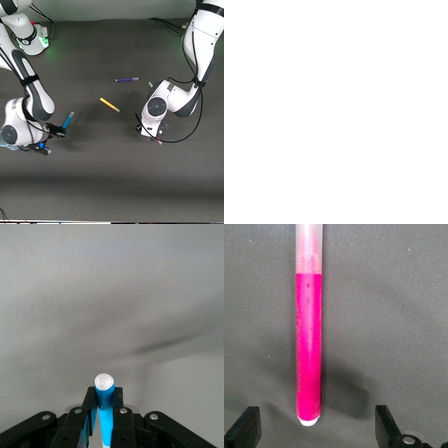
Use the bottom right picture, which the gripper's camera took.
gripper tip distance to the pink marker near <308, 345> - 2.3 in
